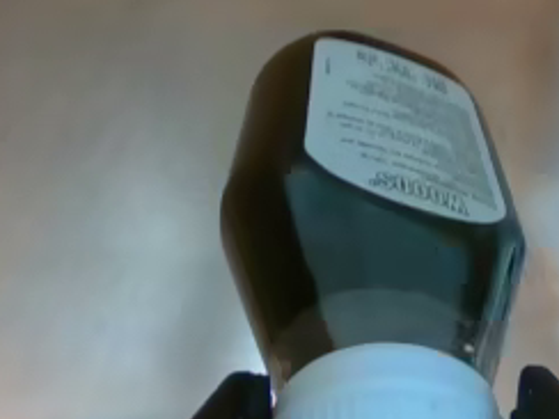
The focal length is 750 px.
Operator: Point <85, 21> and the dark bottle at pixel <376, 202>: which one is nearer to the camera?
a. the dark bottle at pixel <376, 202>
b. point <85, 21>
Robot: a
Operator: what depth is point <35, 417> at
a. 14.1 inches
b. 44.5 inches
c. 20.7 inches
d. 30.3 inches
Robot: a
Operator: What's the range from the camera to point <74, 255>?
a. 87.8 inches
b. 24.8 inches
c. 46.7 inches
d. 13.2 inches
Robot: d
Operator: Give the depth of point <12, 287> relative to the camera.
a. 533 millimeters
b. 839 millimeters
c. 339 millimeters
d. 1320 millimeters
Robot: c
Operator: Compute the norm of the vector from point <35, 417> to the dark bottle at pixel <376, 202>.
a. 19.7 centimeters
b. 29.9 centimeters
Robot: b
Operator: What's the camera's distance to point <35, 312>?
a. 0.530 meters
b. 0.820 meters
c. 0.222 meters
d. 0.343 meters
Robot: d
